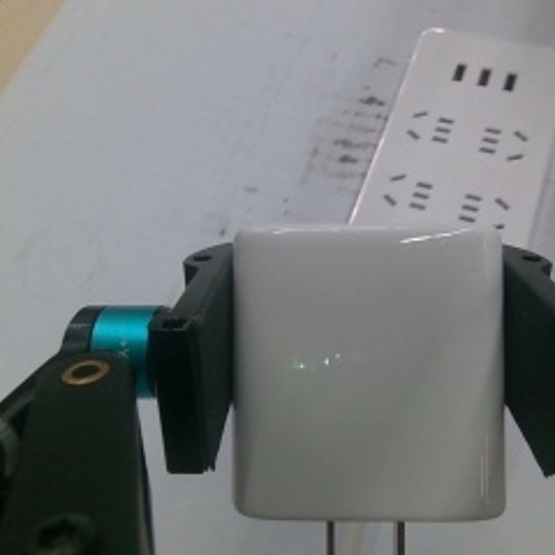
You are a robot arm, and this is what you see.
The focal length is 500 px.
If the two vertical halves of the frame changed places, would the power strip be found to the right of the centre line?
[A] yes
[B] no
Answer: B
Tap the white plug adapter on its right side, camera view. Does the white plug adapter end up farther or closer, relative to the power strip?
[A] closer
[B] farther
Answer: B
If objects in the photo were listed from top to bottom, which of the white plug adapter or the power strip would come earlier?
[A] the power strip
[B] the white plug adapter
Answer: A
